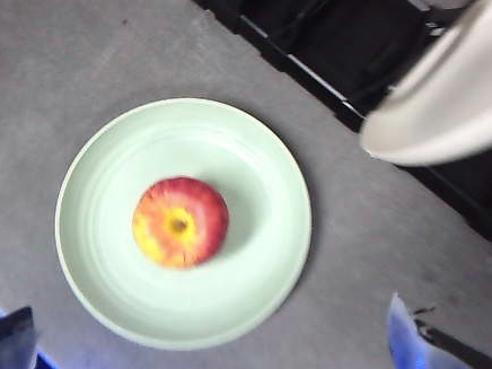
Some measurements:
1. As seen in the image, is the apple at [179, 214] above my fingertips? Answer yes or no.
Yes
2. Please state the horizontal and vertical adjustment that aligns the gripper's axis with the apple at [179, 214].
Left: 0.026 metres, down: 0.049 metres
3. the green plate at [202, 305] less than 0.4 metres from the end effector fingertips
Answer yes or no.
Yes
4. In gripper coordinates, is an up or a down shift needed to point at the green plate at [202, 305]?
Down
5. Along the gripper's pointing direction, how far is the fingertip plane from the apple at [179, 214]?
Roughly 0.214 metres
